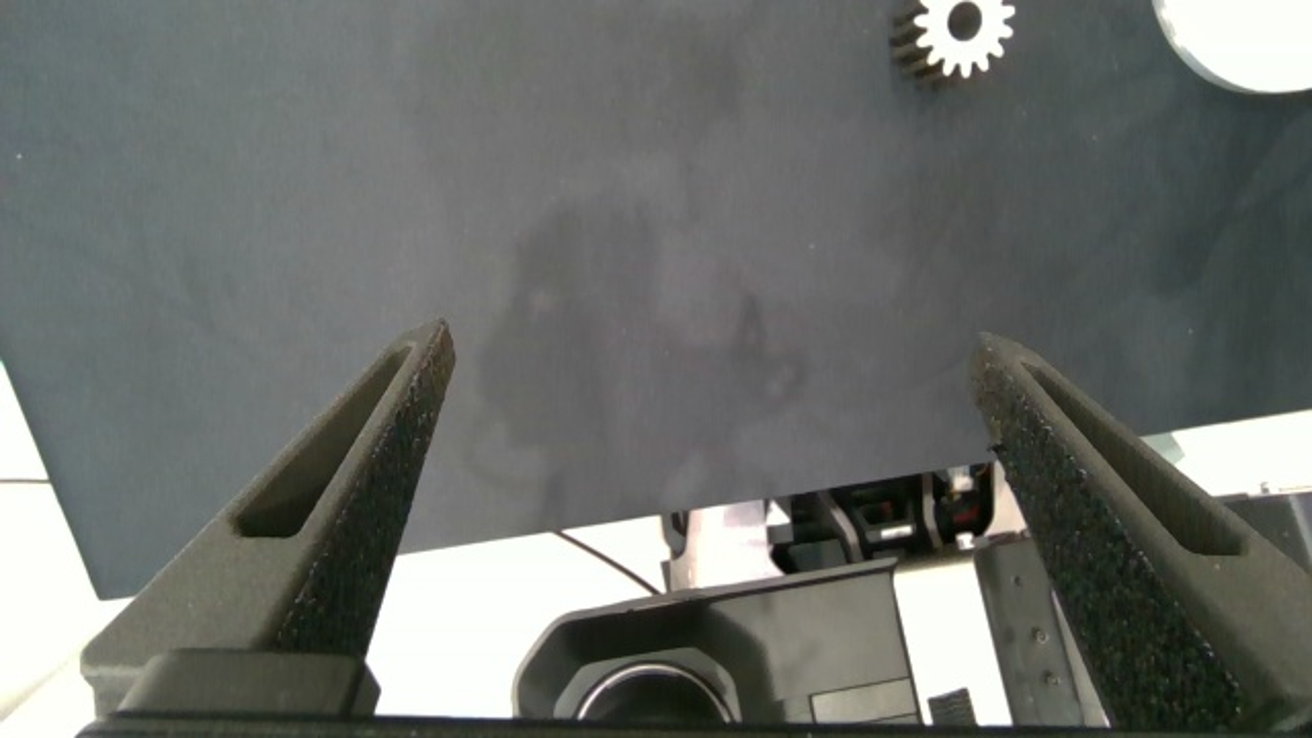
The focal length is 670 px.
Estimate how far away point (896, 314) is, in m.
0.320
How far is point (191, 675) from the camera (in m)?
0.059
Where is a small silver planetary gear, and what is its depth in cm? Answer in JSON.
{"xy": [950, 31], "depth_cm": 28.1}
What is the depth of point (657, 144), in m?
0.291
